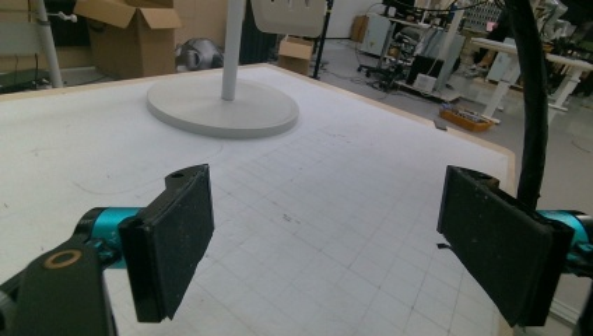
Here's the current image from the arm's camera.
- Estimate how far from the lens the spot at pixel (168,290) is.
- About 6.8 cm.
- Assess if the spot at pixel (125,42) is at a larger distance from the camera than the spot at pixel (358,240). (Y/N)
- Y.
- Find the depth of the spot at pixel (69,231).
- About 20.3 cm.
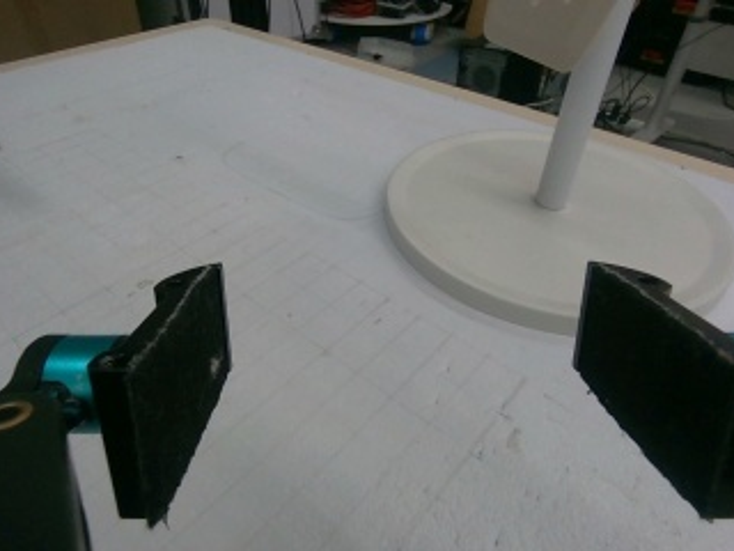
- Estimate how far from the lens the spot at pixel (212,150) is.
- About 38.7 cm.
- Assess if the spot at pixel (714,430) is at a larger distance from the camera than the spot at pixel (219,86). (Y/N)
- N.
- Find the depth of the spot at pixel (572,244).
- About 28.4 cm.
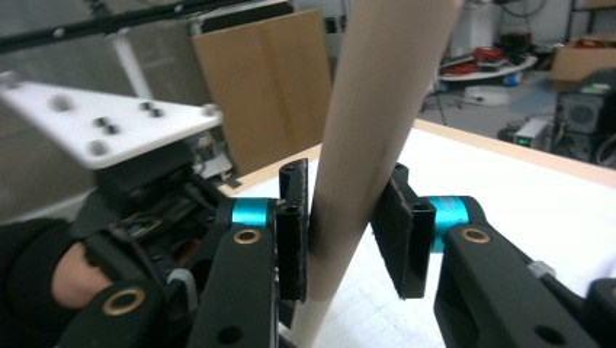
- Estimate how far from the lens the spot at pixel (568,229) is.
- About 34.5 cm.
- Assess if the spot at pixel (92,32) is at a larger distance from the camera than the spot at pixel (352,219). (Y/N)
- Y.
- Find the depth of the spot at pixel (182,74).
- About 218.7 cm.
